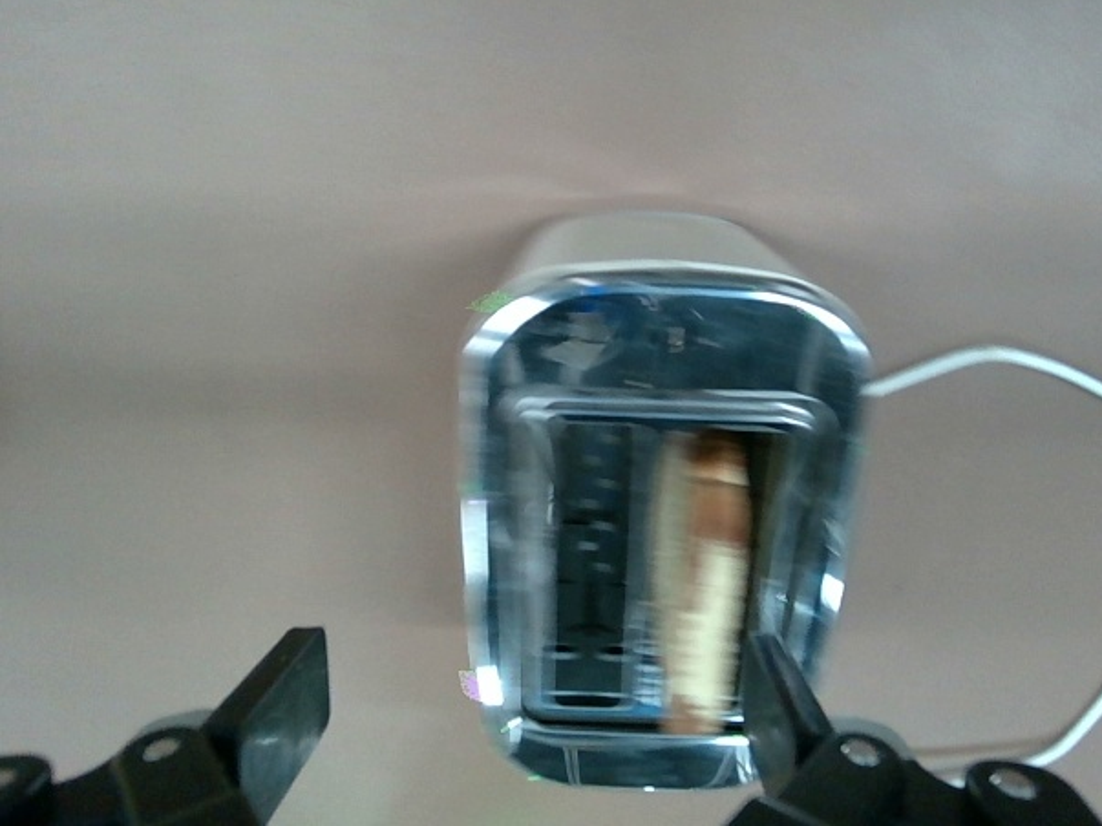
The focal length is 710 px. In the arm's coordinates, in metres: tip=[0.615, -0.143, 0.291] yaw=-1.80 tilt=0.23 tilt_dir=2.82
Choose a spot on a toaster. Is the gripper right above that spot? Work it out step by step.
Toaster: pixel (638, 313)
Spot straight below the gripper: (563, 444)
Error right in the image ≈ 0.028 m
Error up in the image ≈ 0.054 m
Image right, in the arm's axes = (cos(yaw), sin(yaw)) = (cos(-1.80), sin(-1.80)) = (-0.227, -0.974)
Image up, in the arm's axes = (-sin(yaw), cos(yaw)) = (0.974, -0.227)
Move = error right × image right + error up × image up = 0.028 × (-0.227, -0.974) + 0.054 × (0.974, -0.227) = (0.046, -0.040) m
Target = tip + move = (0.615, -0.143) + (0.046, -0.040) = (0.661, -0.183) m
Distance to move = √(0.046² + (-0.040)²) = 0.061 m
Lined up (within 0.02 m)? 0.061 ≥ 0.02, so no
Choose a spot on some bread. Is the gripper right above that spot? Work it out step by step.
Bread: pixel (709, 580)
Spot straight below the gripper: (563, 444)
Error right in the image ≈ 0.059 m
Error up in the image ≈ -0.060 m
Image right, in the arm's axes = (cos(yaw), sin(yaw)) = (cos(-1.80), sin(-1.80)) = (-0.227, -0.974)
Image up, in the arm's axes = (-sin(yaw), cos(yaw)) = (0.974, -0.227)
Move = error right × image right + error up × image up = 0.059 × (-0.227, -0.974) + (-0.060) × (0.974, -0.227) = (-0.072, -0.044) m
Target = tip + move = (0.615, -0.143) + (-0.072, -0.044) = (0.543, -0.187) m
Distance to move = √((-0.072)² + (-0.044)²) = 0.084 m
Lined up (within 0.02 m)? 0.084 ≥ 0.02, so no
